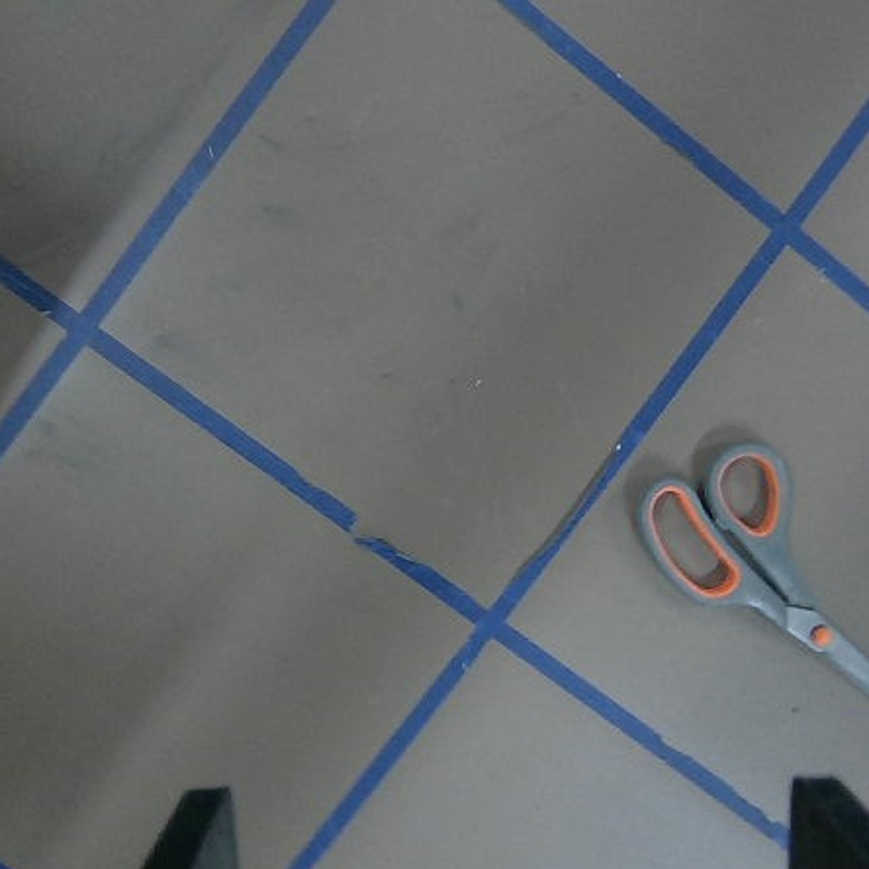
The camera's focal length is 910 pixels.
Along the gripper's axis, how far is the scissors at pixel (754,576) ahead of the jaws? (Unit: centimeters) 28.7
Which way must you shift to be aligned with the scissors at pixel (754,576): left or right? right
